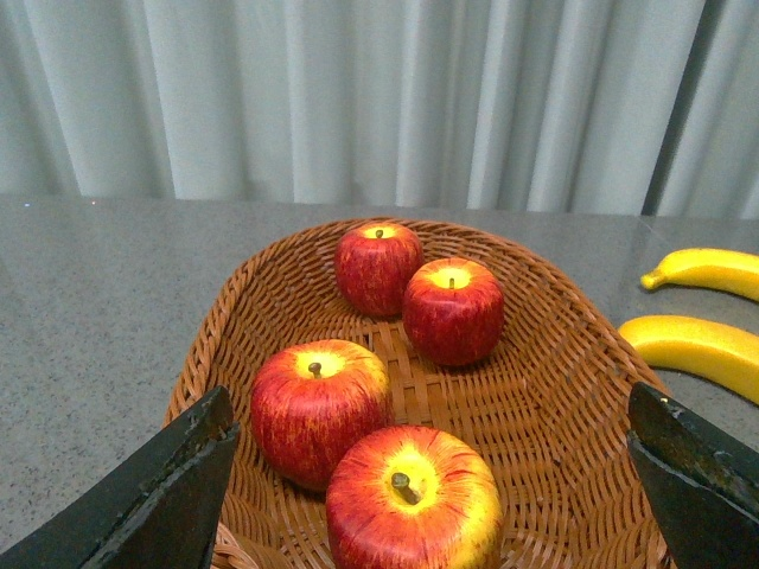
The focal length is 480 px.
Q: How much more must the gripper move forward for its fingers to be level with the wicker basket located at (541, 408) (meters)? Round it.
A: About 0.14 m along the axis.
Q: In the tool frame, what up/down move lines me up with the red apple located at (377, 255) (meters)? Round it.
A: Move the gripper 0.08 m down.
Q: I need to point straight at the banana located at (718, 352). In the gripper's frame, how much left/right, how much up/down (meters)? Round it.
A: The gripper should go 0.23 m right and 0.14 m down.
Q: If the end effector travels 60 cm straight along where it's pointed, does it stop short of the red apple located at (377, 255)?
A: Nope.
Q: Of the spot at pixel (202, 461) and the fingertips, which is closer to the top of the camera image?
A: The fingertips are closer to the top edge than the spot at pixel (202, 461).
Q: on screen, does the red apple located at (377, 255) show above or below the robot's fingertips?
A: In the image, the red apple located at (377, 255) is above the robot's fingertips.
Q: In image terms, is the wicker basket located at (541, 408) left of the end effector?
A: Nope.
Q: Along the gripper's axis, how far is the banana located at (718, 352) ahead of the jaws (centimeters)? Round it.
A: Roughly 19 cm.
